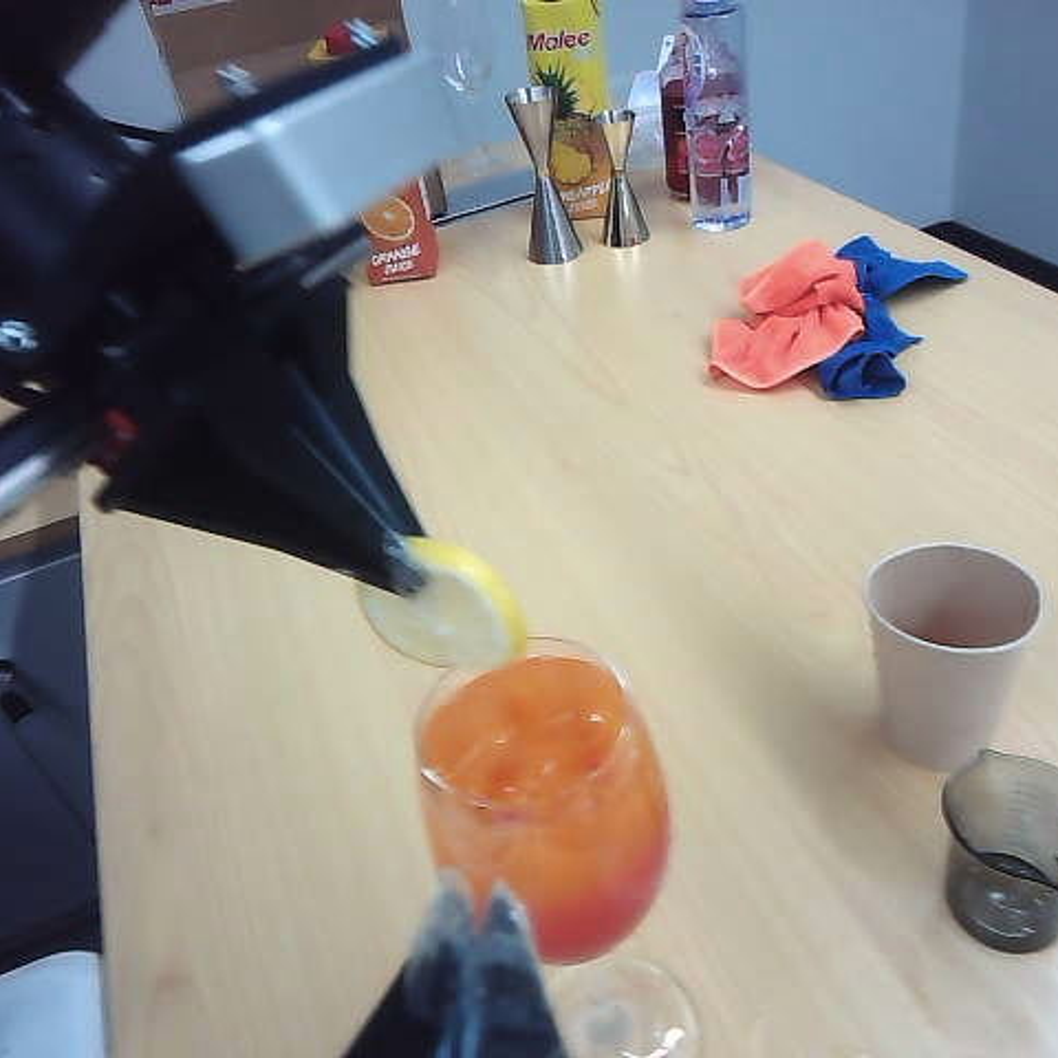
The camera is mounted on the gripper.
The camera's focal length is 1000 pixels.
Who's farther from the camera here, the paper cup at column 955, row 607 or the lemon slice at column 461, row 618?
The paper cup.
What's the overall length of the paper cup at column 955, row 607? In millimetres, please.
~106 mm.
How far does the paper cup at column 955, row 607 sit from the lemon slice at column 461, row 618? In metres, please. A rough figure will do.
~0.30 m.
